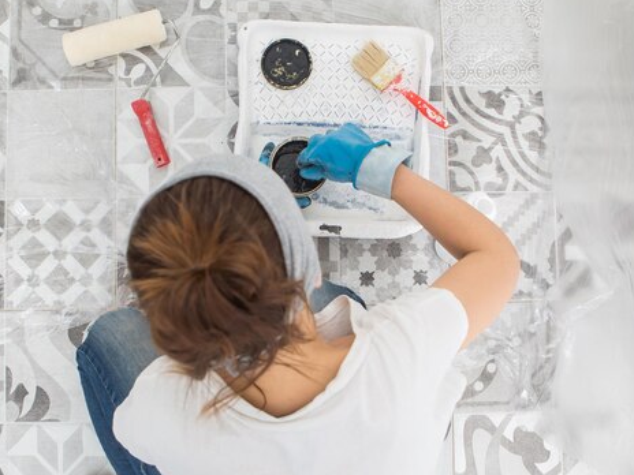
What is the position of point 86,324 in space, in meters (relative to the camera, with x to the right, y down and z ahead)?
(-0.38, 0.14, 1.00)

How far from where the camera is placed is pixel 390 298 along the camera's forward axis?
1026mm

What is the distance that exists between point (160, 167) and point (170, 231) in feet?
1.87

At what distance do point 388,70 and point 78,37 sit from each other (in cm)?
50

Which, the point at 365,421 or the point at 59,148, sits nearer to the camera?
the point at 365,421

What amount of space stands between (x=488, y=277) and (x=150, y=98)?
643 millimetres

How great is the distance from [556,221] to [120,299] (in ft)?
2.46

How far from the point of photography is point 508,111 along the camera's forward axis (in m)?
1.04

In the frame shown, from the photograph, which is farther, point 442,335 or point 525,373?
point 525,373

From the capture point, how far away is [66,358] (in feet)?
3.26

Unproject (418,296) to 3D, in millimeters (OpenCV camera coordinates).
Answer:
(102, 60, 616)

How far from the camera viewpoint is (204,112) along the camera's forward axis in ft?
3.29

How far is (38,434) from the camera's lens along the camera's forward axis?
0.99 meters

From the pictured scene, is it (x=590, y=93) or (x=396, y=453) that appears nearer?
(x=396, y=453)

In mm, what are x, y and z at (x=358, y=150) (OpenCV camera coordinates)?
(53, -111, 769)

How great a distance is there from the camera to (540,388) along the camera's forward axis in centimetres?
103

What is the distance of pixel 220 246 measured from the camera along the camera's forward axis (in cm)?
45

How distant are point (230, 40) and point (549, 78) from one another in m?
0.55

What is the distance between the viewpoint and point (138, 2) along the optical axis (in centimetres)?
100

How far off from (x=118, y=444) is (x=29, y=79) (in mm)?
609

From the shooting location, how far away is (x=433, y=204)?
2.29 feet
